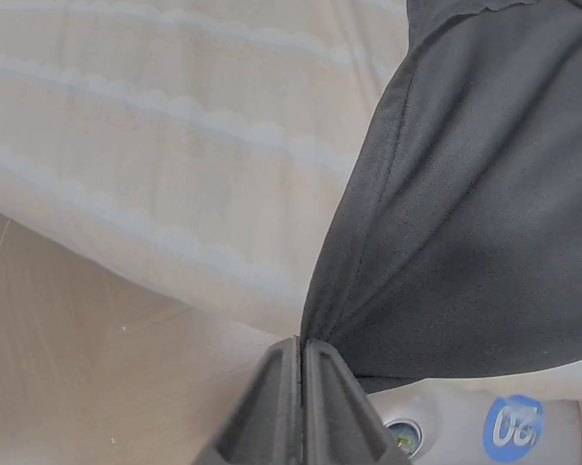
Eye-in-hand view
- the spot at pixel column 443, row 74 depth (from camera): 159 mm
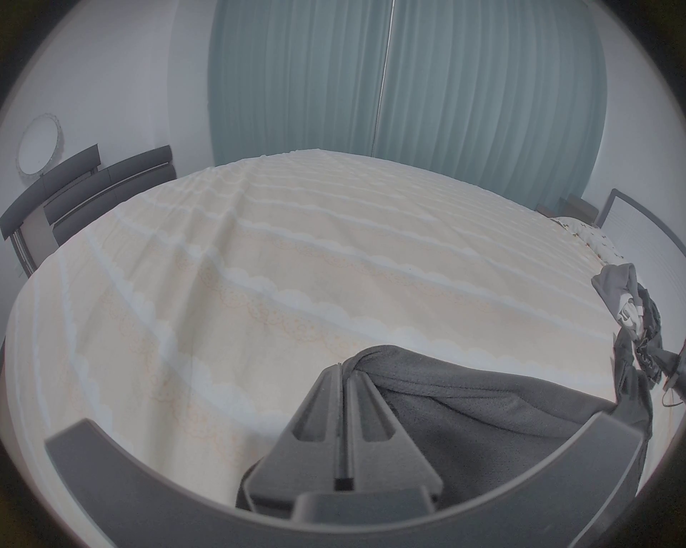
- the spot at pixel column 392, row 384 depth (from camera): 94 mm
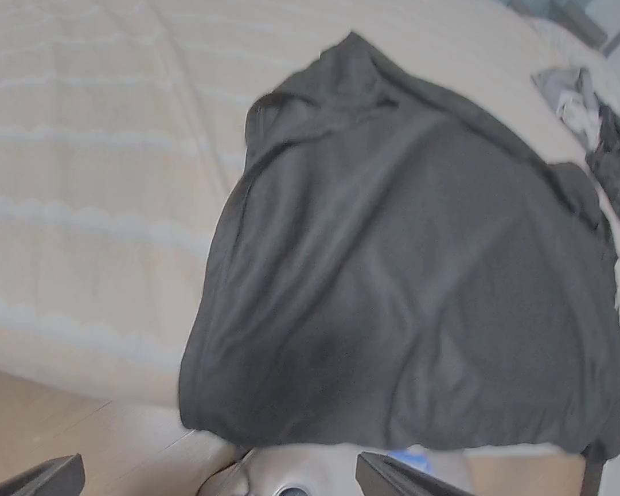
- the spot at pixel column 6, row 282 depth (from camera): 130 mm
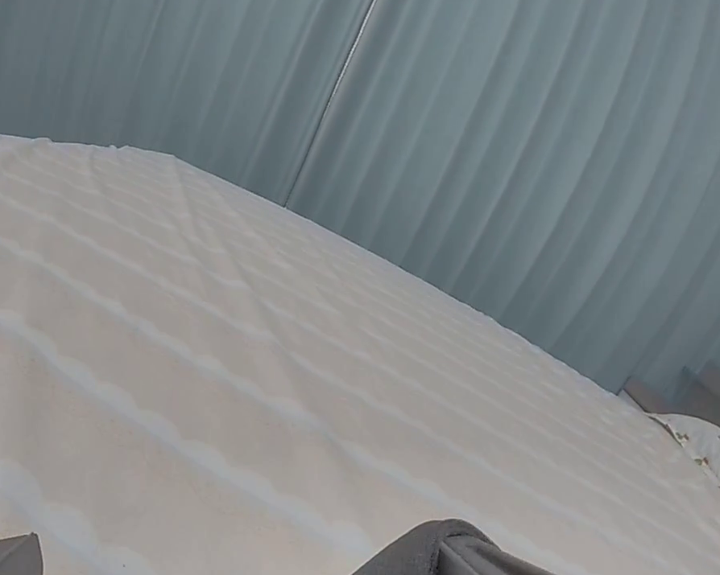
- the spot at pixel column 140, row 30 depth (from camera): 1246 mm
